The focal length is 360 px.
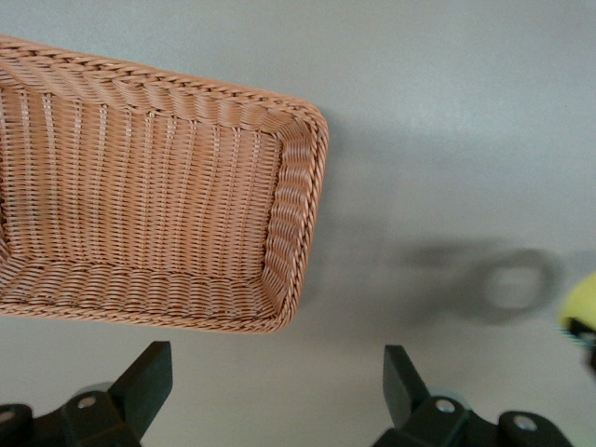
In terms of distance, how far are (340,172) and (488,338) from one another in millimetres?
345

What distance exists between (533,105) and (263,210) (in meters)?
0.35

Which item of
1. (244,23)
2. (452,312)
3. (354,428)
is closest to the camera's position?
(244,23)

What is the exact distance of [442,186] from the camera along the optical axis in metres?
0.44

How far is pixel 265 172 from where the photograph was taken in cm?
39.6

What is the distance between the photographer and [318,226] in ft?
1.42

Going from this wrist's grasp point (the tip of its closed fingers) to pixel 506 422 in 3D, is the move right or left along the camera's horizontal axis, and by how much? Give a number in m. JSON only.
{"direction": "right", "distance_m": 0.065}

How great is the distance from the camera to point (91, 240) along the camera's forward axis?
15.30 inches

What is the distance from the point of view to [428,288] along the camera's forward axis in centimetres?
48.7

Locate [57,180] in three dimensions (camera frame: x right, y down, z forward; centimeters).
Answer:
(-24.7, -4.8, 36.3)

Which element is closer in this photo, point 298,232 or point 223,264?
point 298,232

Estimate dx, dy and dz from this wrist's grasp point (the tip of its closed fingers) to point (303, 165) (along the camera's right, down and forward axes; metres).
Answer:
(0.012, -0.125, 0.199)

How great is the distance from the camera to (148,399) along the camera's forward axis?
129mm

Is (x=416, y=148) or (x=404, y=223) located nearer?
(x=416, y=148)

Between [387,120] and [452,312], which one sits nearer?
[387,120]

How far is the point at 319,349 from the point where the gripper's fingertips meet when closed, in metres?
0.34

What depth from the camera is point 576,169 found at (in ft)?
1.54

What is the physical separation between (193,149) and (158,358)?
274 mm

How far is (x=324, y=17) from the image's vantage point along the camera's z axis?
36.4cm

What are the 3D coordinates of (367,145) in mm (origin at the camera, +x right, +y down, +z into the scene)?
(76, -94, 413)

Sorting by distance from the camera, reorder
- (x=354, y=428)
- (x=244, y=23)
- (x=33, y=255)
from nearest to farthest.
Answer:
(x=244, y=23)
(x=33, y=255)
(x=354, y=428)

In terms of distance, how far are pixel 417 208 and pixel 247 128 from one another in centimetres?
22.7

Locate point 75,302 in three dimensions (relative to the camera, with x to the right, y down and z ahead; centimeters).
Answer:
(-22.7, 7.5, 36.1)

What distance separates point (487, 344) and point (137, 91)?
0.56 m

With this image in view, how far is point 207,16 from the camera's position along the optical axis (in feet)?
1.14

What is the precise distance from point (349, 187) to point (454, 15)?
0.21m

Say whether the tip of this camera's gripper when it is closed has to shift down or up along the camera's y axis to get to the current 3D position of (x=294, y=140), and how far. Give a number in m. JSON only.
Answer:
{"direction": "up", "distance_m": 0.151}
